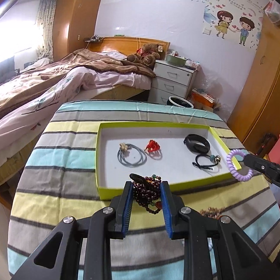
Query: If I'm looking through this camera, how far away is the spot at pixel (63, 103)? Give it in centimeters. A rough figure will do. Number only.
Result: 58
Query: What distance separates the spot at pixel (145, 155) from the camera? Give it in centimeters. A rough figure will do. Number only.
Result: 25
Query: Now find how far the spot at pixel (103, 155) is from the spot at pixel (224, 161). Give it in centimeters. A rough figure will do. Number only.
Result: 27
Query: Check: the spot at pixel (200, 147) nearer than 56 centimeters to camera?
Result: Yep.
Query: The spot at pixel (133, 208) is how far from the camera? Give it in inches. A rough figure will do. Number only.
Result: 7
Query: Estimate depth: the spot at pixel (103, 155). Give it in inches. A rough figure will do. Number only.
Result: 9
